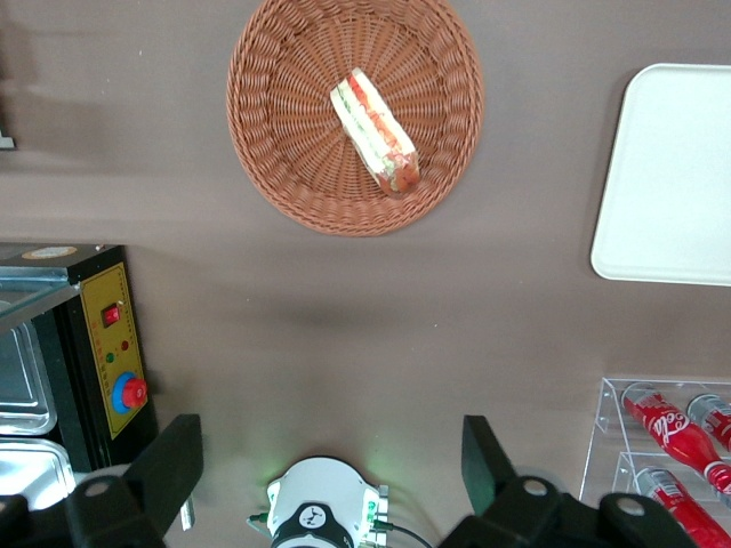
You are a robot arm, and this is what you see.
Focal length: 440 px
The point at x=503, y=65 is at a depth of 0.53 m.
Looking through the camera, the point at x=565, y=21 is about 0.51 m away.
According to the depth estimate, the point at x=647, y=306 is 0.61 m from the camera.
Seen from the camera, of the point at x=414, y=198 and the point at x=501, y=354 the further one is the point at x=501, y=354.
